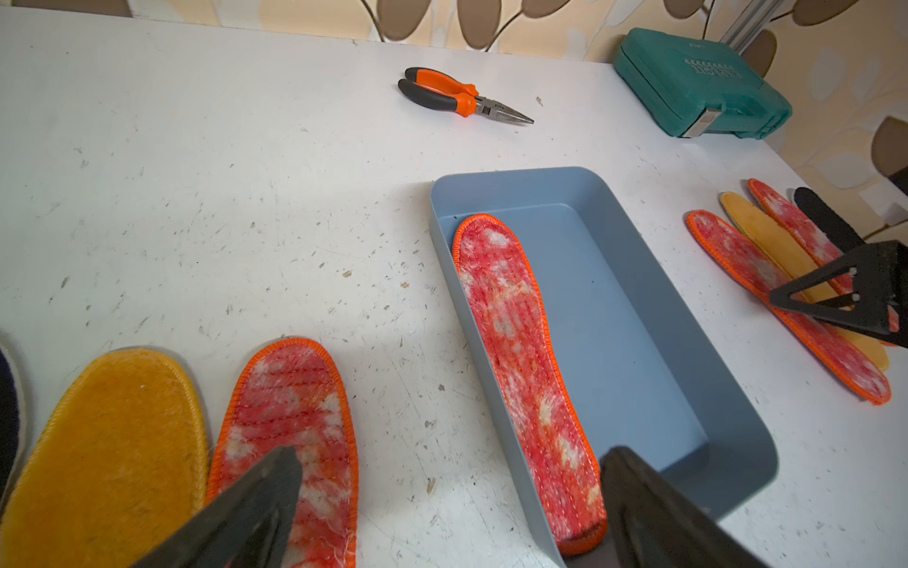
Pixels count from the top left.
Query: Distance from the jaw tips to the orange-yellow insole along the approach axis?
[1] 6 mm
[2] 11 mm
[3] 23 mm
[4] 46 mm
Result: 4
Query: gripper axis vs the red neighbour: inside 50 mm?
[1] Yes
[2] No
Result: 2
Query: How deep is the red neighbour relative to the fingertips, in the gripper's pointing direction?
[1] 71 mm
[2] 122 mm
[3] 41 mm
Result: 1
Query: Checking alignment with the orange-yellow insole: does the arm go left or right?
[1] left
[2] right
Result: 1
